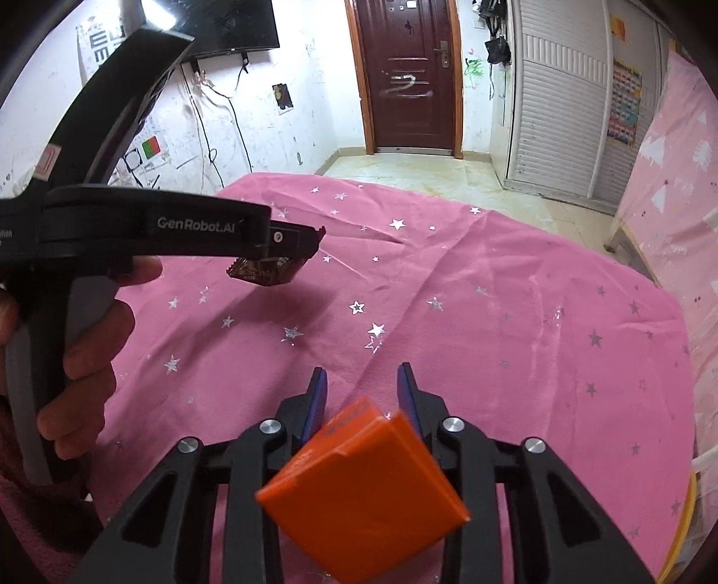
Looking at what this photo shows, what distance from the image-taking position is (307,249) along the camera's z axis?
6.22 inches

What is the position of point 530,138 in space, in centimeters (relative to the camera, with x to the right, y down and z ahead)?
(118.6, -117.1, 137.6)

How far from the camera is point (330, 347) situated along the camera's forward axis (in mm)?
155

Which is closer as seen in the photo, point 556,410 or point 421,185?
point 556,410

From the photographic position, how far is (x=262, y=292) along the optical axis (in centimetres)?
19.0

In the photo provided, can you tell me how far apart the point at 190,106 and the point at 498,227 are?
1.28m

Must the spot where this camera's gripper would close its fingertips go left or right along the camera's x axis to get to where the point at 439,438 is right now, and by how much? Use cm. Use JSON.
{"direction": "right", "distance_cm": 2.4}

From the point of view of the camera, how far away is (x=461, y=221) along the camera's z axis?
0.22 meters

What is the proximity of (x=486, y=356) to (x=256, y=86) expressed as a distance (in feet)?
5.70

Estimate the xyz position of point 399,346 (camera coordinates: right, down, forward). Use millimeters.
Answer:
(22, 22, 151)

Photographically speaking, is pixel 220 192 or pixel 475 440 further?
pixel 220 192

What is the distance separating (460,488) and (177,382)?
17.0cm

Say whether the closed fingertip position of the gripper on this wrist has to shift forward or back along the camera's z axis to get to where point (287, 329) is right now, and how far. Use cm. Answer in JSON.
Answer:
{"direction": "forward", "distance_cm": 3.8}

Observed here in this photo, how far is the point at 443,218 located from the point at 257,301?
167mm

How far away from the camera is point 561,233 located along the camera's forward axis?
1368 mm

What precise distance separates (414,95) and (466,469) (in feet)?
8.71

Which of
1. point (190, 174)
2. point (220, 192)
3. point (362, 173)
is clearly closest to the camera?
point (220, 192)

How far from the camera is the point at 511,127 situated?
54.27 inches

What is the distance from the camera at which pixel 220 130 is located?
98.8 centimetres

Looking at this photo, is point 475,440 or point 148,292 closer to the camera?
point 475,440

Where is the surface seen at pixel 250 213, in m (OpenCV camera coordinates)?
(-0.037, -0.031, 0.084)

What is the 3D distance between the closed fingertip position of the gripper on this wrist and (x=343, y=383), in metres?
0.01

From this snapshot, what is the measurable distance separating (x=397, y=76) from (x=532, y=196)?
5.003 ft

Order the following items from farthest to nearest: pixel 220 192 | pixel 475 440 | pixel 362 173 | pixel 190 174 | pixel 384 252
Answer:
1. pixel 362 173
2. pixel 190 174
3. pixel 220 192
4. pixel 384 252
5. pixel 475 440

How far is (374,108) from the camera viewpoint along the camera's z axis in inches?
80.59

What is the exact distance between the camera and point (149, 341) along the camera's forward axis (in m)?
0.17

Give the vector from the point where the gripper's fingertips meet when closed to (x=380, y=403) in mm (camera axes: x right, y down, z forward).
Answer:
(9, 12, 1)
